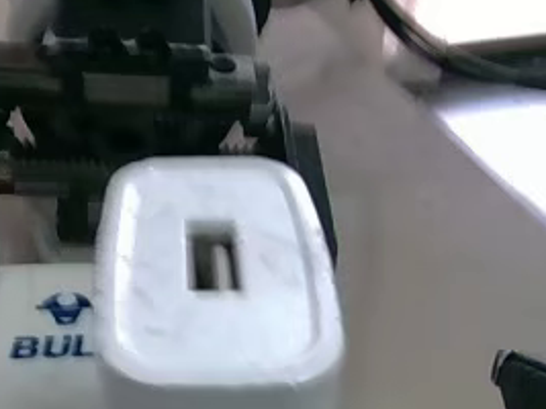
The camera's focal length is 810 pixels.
**checking depth order, the white charger seen at (215, 399) or the surface at (91, 115) nearer the camera?**
Should be the white charger seen at (215, 399).

**How far does the surface at (238, 5) lie from the point of view of this shot (cm)? No need to be exact.**
It's about 20 centimeters away.

**Estimate how far the white charger seen at (215, 399) lies from the surface at (238, 5) in the physical scene. In cm, please. No need to be exact.**
About 14 centimeters apart.

**What's the depth of the surface at (434, 133) in this frame (cm)? No need to be exact.**
The depth is 29 centimeters.

**For the surface at (303, 74) and the surface at (530, 317), how much farther from the camera is the first (cm)? No need to be exact.**
Around 12 centimeters deeper.

